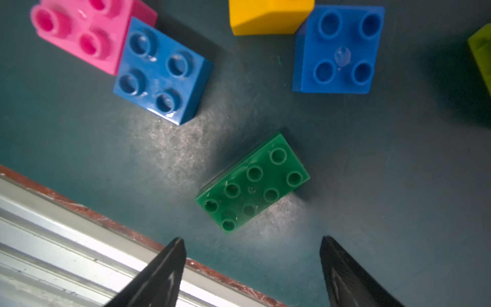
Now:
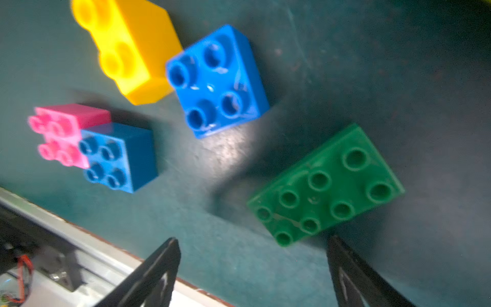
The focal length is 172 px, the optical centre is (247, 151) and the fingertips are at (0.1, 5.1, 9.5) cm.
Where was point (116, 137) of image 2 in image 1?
[192, 51]
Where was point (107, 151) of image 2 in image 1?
[181, 61]
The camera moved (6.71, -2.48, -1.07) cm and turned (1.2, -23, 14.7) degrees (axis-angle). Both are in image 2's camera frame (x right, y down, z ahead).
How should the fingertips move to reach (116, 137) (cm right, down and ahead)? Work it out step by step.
Match in image 1: (192, 51)
Lens distortion: small
With the camera's turn undone = (192, 51) rotated by (-1.2, 23, -14.7) degrees = (241, 70)
Shift in x = 241 - 116 = 125 px
Pixels from centre = 241 - 247 = -6 px
Depth = (focal length · move right - pixels from centre · move ahead) / shift = (172 · 6.71 - (-6) · (-1.07)) / 125 = (1154.12 - 6.42) / 125 = 1147.7 / 125 = 9.2 cm
Right of the camera = (x - centre x) · depth / focal length = (116 - 247) · 9.2 / 172 = -7.0 cm
Down from the camera = (y - centre y) · depth / focal length = (137 - 151) · 9.2 / 172 = -0.7 cm
From the fingertips = (right, down, depth) - fingertips = (-7.0, -0.7, 9.2) - (0.1, 5.1, 9.5) = (-7.1, -5.8, -0.3) cm
If I closed now, would that point be between the fingertips? no
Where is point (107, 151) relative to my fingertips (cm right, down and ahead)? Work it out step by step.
Match in image 1: (181, 61)
Lens distortion: small
With the camera's turn undone = (181, 61) rotated by (-1.2, 23, -14.7) degrees = (235, 82)
Shift in x = 235 - 107 = 128 px
Pixels from centre = 235 - 247 = -12 px
Depth = (focal length · move right - pixels from centre · move ahead) / shift = (172 · 6.71 - (-12) · (-1.07)) / 128 = (1154.12 - 12.84) / 128 = 1141.28 / 128 = 8.9 cm
Right of the camera = (x - centre x) · depth / focal length = (107 - 247) · 8.9 / 172 = -7.2 cm
Down from the camera = (y - centre y) · depth / focal length = (151 - 151) · 8.9 / 172 = 0.0 cm
From the fingertips = (right, down, depth) - fingertips = (-7.2, 0.0, 8.9) - (0.1, 5.1, 9.5) = (-7.3, -5.1, -0.6) cm
If I closed now, would that point be between the fingertips? no
